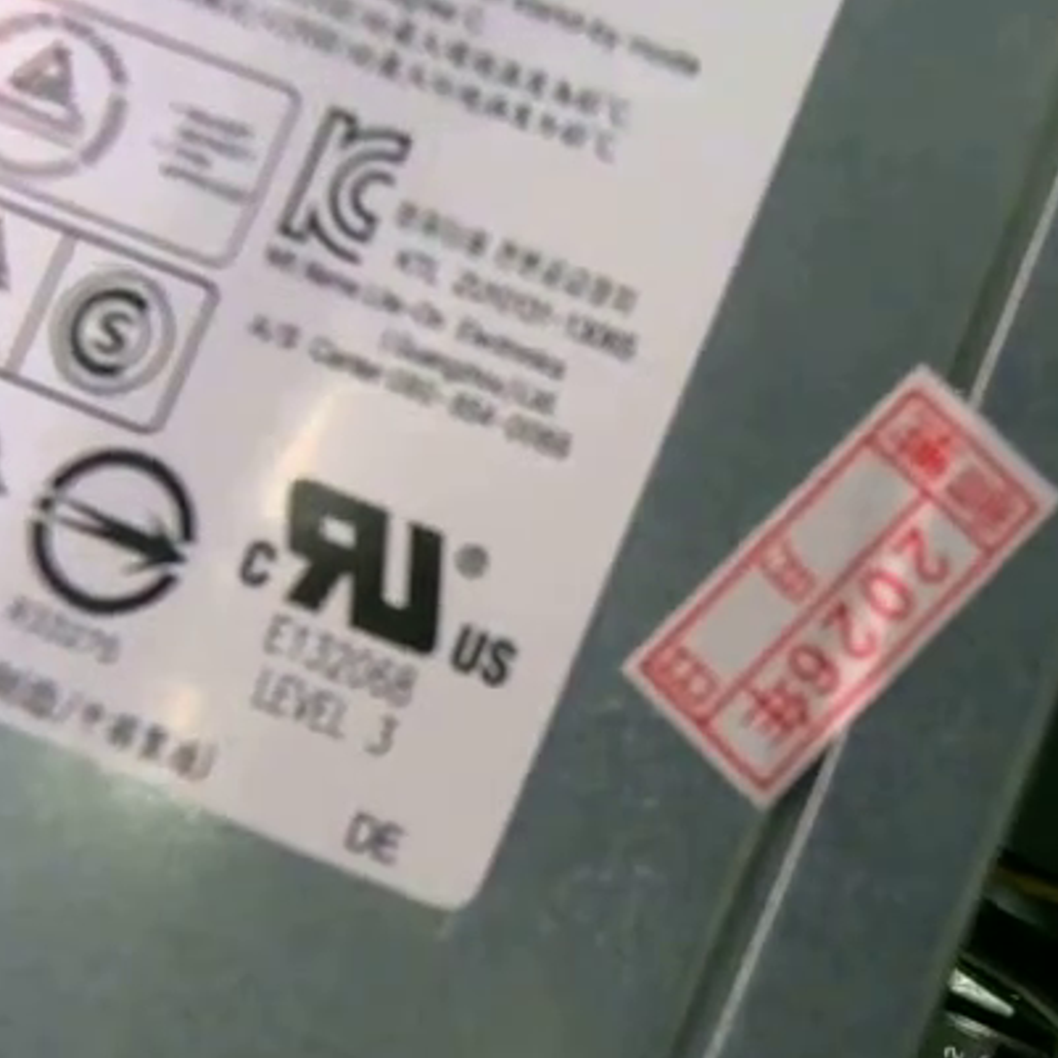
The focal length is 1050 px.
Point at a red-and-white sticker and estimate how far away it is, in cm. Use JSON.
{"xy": [845, 592], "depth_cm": 3.6}
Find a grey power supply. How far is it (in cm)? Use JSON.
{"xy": [215, 988], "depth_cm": 3.5}
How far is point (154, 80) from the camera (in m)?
0.037
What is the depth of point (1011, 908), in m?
0.182
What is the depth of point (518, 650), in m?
0.036
